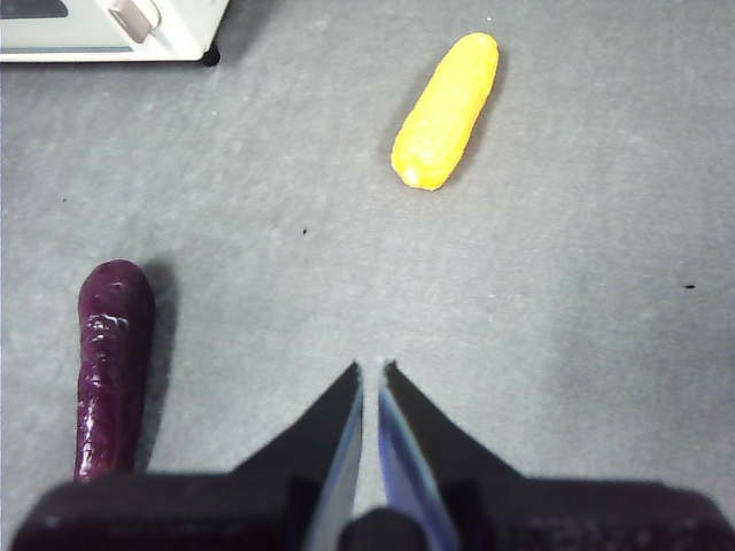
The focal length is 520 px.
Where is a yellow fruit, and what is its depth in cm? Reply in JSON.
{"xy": [448, 109], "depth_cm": 33.9}
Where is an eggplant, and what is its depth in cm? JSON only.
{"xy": [113, 362], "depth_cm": 31.4}
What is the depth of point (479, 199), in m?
0.352
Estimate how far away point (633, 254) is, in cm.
31.7
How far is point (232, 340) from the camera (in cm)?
34.6
